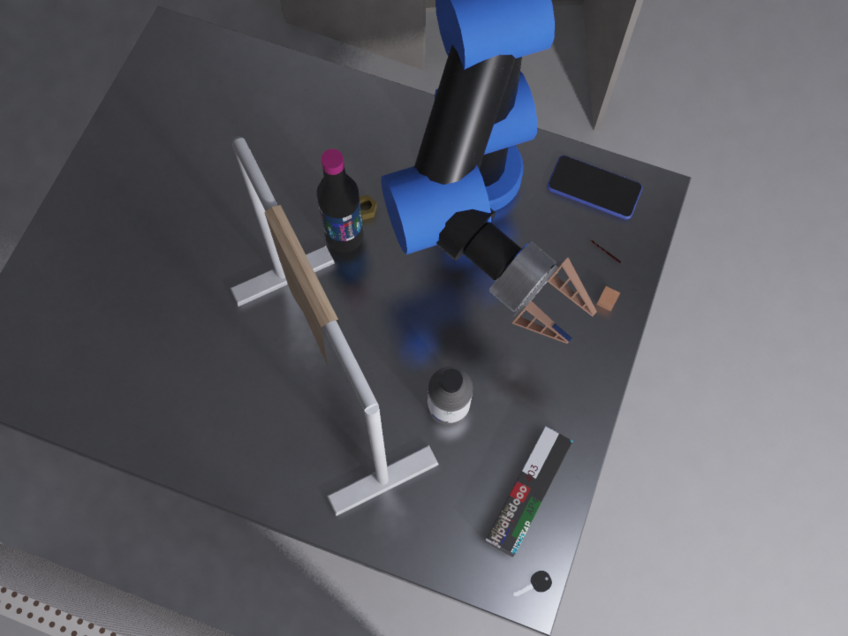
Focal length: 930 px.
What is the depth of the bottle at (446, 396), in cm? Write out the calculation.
Physical size ≈ 5.9 cm
Endpoints: (427, 396), (471, 396)
Size in pixels = 471 - 427 = 44 px
Distance from the camera = focal length · physical size / size in pixels = 930 · 5.9 / 44 = 124.7 cm
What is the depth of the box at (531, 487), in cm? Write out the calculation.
Physical size ≈ 18.1 cm
Endpoints: (499, 549), (559, 434)
Size in pixels = √((559 - 499)² + (549 - 434)²) = 130 px
Distance from the camera = focal length · physical size / size in pixels = 930 · 18.1 / 130 = 129.5 cm
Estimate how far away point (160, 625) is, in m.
1.143
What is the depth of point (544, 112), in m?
2.292
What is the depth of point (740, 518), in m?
1.941
